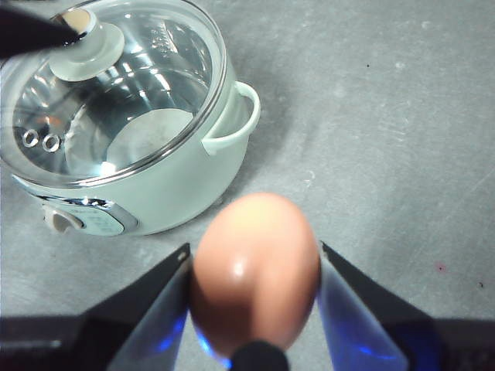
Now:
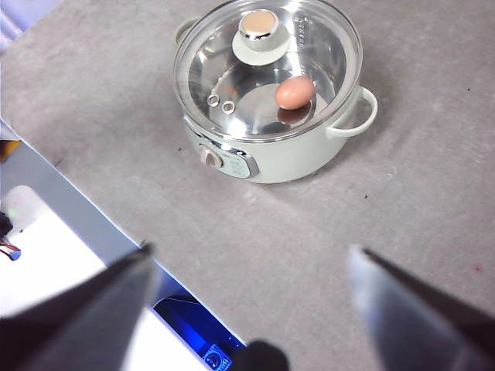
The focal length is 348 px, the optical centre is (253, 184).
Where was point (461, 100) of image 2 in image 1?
[363, 78]
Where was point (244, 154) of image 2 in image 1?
[102, 203]
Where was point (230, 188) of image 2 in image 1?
[117, 250]
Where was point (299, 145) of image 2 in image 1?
[173, 172]
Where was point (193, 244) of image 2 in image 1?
hidden
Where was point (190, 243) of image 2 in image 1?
hidden
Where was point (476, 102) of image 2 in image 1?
[380, 77]
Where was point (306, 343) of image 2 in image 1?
out of view
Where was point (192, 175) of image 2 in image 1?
[64, 247]
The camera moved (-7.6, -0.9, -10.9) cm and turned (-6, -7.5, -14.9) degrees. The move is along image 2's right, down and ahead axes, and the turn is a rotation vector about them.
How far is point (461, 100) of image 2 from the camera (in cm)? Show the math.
In image 1: (363, 78)
Lens distortion: small
Without the rotation = (363, 78) rotated by (6, 7.5, 14.9) degrees = (452, 71)
Parallax in y = 71 - 100 = -29 px
Pixels from centre = 71 - 184 = -113 px
Depth = (focal length * move down - pixels from centre * move ahead) / parallax = (348 * (-0.9) - (-113) * (-10.9)) / (-29) = (-313.2 - 1231.7) / (-29) = -1544.9 / (-29) = 53.3 cm
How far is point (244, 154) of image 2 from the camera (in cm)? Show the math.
In image 1: (102, 203)
Lens distortion: small
Without the rotation = (102, 203) rotated by (6, 7.5, 14.9) degrees = (157, 135)
Parallax in x = 157 - 244 = -87 px
Pixels from centre = 157 - 253 = -96 px
Depth = (focal length * move right - pixels from centre * move ahead) / parallax = (348 * (-7.6) - (-96) * (-10.9)) / (-87) = (-2644.8 - 1046.4) / (-87) = -3691.2 / (-87) = 42.4 cm
